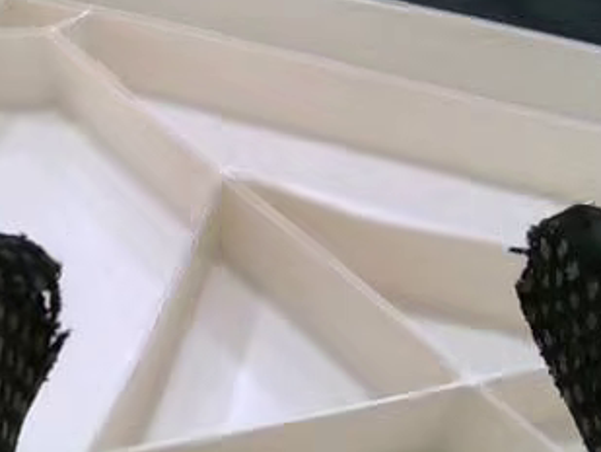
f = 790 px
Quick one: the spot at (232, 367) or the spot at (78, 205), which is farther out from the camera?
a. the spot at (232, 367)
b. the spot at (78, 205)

b. the spot at (78, 205)

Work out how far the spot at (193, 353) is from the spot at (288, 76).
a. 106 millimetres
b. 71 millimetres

a. 106 millimetres

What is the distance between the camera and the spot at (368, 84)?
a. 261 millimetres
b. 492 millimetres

a. 261 millimetres

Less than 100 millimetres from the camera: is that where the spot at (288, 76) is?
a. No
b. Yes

a. No

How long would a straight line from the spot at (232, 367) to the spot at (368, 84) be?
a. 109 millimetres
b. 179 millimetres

a. 109 millimetres

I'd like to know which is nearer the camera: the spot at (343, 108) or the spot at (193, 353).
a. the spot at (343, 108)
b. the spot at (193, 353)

b. the spot at (193, 353)

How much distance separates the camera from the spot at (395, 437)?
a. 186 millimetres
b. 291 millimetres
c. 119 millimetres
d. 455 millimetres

a. 186 millimetres

